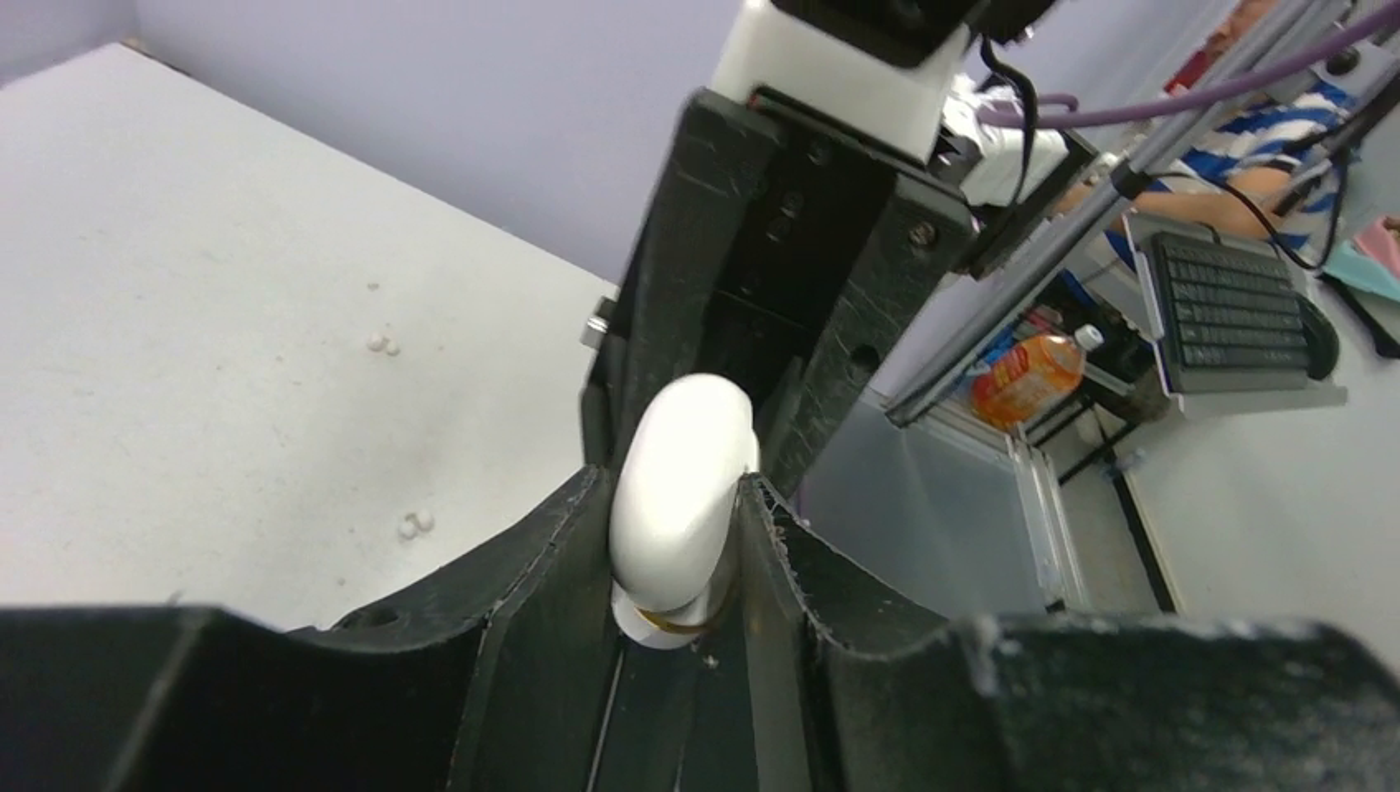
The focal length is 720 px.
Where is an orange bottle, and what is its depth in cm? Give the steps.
Position in the image: (1032, 378)
Opposite edges: (978, 414), (1097, 331)
Size in the image = sqrt((1097 - 978)**2 + (414 - 331)**2) = 145 px
Real size ~ 20.7 cm
Distance from the camera = focal length * real size / size in the image = 720 * 20.7 / 145 = 102.8 cm
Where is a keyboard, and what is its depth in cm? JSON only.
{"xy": [1232, 345], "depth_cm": 66.4}
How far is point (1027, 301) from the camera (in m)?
0.826
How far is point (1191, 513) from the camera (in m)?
2.379
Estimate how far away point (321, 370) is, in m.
0.637
